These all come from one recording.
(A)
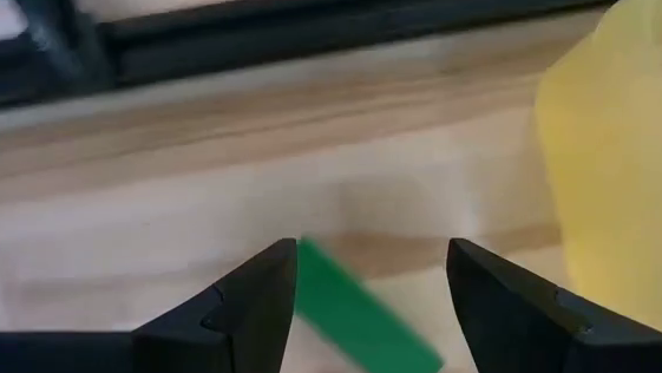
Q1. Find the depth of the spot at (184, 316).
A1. 0.06 m

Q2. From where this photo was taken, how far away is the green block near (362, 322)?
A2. 0.16 m

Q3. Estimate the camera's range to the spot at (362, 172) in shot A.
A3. 0.16 m

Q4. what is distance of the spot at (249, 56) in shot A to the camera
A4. 0.16 m

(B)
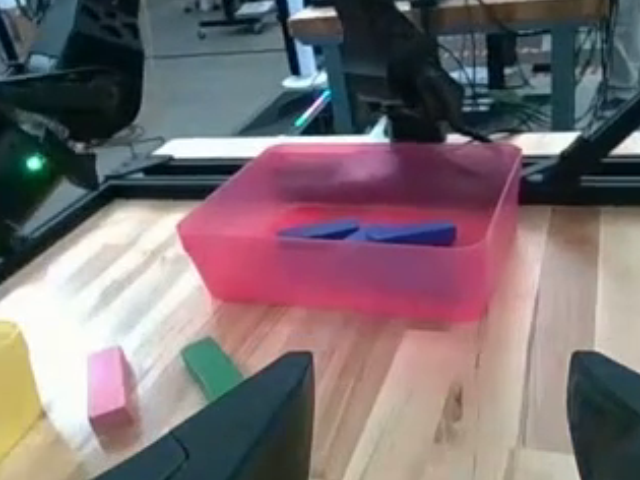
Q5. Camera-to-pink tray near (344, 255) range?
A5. 0.48 m

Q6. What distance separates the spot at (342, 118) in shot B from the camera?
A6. 1.91 m

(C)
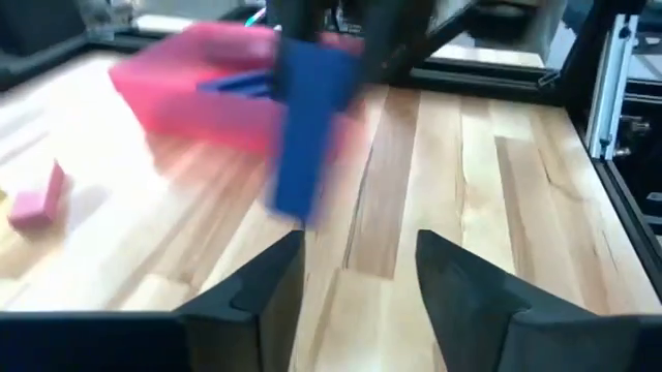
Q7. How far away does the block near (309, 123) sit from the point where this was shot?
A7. 0.12 m

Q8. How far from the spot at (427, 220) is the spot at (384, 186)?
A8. 0.06 m

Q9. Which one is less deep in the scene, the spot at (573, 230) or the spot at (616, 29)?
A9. The spot at (573, 230)

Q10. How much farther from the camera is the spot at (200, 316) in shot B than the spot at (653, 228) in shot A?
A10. 0.40 m

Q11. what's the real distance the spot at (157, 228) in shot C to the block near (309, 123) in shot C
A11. 0.22 m

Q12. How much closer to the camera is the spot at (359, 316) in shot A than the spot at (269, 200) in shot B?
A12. 0.50 m

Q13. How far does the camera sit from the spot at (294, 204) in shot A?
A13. 0.16 m

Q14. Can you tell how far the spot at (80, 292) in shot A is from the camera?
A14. 0.16 m

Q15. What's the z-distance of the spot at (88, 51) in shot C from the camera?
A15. 0.56 m

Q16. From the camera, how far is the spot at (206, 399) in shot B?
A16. 0.46 m

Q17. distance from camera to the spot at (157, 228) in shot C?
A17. 0.28 m

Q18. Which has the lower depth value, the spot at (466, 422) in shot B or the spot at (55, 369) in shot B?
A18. The spot at (466, 422) in shot B

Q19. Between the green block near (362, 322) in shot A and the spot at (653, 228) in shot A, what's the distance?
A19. 0.13 m

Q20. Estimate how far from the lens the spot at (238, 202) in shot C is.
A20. 0.31 m

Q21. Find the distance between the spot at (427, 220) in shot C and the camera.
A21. 0.29 m

